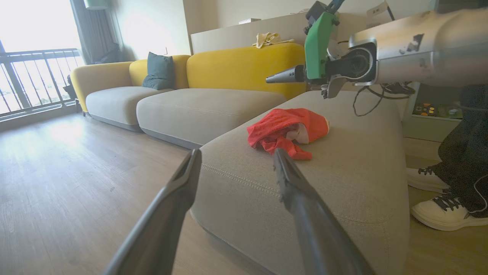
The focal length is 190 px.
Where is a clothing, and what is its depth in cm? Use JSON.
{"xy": [288, 125], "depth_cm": 45.9}
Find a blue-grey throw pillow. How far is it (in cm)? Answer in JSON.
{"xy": [160, 78], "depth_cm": 183.6}
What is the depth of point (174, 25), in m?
2.079
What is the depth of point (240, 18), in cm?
189.0
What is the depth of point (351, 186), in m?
0.366
